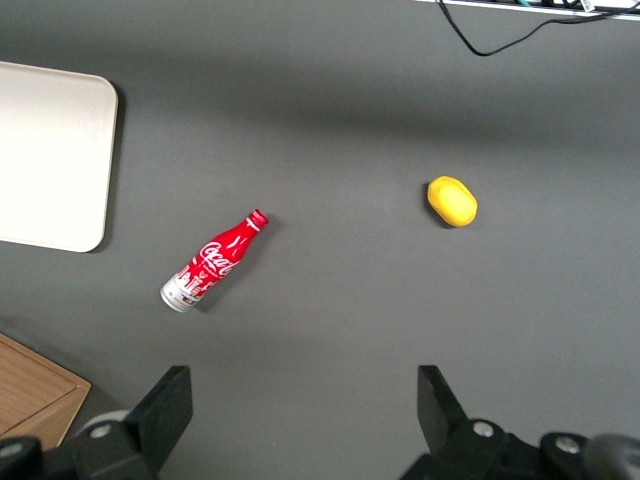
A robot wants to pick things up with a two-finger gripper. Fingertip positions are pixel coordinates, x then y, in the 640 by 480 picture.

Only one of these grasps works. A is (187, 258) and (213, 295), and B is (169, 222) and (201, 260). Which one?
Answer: A

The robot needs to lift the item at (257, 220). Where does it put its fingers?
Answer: [[201, 241], [235, 276]]

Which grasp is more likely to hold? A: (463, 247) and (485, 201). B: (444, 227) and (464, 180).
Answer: B

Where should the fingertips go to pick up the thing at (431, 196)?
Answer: [[429, 217], [468, 186]]

